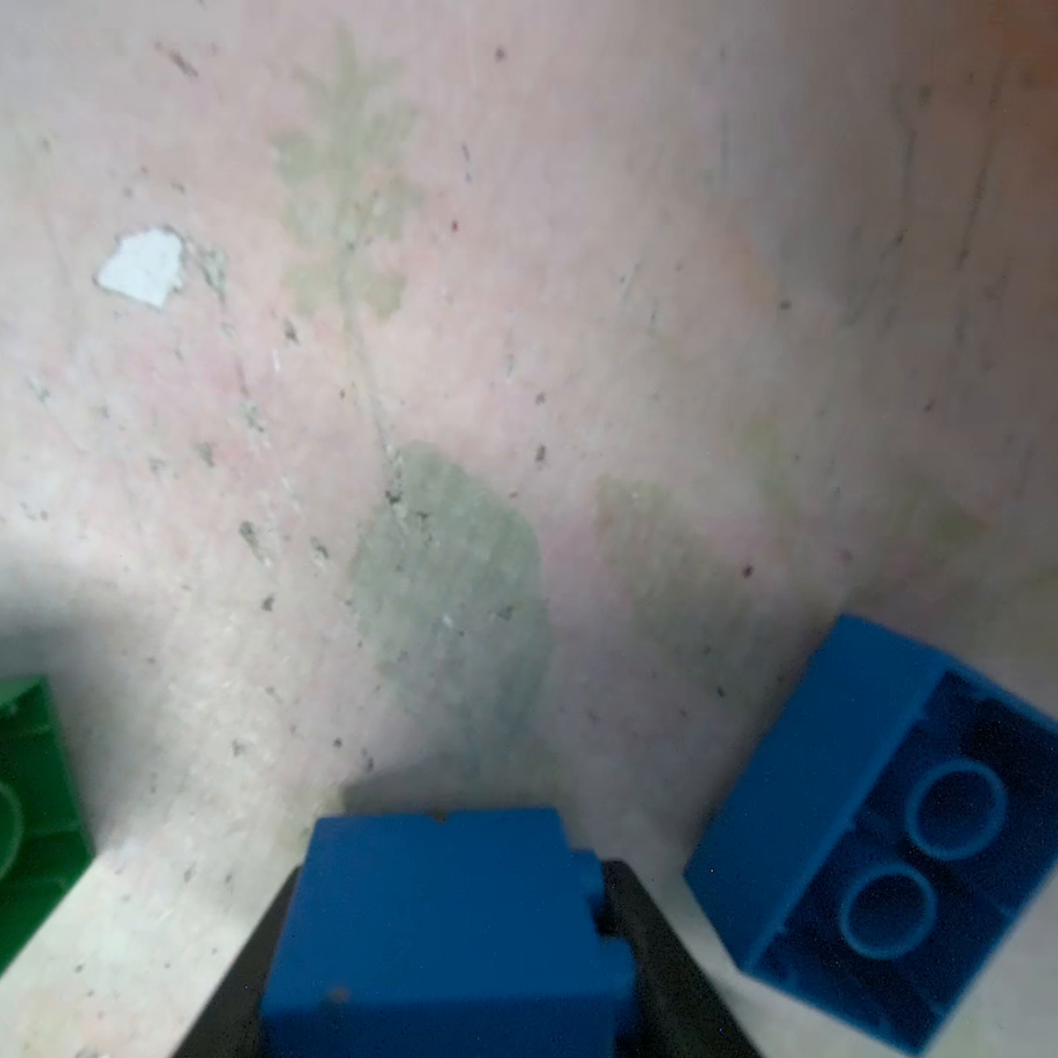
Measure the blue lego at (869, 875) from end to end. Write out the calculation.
Actual size ≈ 4.8 cm
Edge pixels: (795, 995), (989, 681)
Size in pixels = √((989 − 795)² + (995 − 681)²) = 369 px
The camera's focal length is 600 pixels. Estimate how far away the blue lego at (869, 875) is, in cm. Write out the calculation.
Depth = focal length × actual size / size in pixels = 600 × 4.8 / 369 = 7.8 cm
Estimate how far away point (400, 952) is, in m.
0.07
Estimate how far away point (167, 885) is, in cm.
10.1
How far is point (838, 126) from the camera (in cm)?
8.5
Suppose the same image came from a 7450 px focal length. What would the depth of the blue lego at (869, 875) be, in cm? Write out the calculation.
Depth = focal length × actual size / size in pixels = 7450 × 4.8 / 369 = 96.9 cm
